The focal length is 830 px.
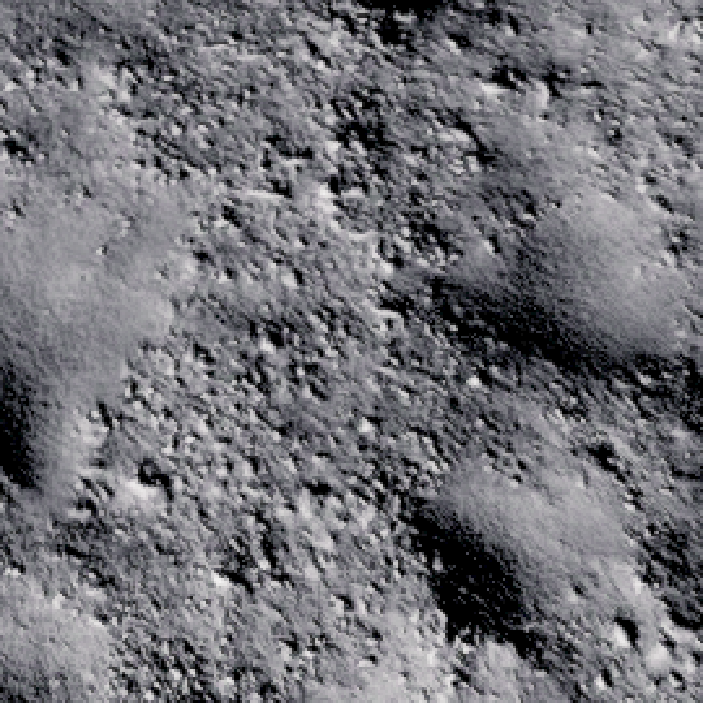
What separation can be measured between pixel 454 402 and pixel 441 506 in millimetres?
480

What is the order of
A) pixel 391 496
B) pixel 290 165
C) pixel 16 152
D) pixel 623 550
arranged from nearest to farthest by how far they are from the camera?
pixel 623 550
pixel 391 496
pixel 290 165
pixel 16 152

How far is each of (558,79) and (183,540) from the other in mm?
2980

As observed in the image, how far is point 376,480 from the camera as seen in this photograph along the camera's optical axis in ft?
11.4

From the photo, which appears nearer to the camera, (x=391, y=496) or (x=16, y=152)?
(x=391, y=496)

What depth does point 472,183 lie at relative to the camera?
4.17 meters

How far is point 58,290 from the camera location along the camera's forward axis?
166 inches

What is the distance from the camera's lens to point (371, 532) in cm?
338

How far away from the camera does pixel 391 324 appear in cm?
386

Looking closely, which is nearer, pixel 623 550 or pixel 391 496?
pixel 623 550

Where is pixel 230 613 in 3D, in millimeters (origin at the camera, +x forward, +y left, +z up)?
(3321, 487, -1075)

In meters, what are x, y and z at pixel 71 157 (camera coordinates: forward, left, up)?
(4.62, 1.49, 1.02)

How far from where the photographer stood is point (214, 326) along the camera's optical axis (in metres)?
3.99

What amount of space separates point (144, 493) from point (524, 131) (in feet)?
8.41

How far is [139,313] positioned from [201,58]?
5.41ft

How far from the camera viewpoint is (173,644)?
3.30 metres

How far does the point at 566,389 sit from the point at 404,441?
734 millimetres

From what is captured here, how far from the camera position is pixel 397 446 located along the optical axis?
140 inches

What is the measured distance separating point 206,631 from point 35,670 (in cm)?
73

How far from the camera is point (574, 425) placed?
11.4ft

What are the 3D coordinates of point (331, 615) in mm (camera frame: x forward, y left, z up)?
(3243, 74, -1064)

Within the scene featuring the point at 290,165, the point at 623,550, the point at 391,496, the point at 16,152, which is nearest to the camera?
the point at 623,550

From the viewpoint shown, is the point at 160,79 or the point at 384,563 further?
the point at 160,79
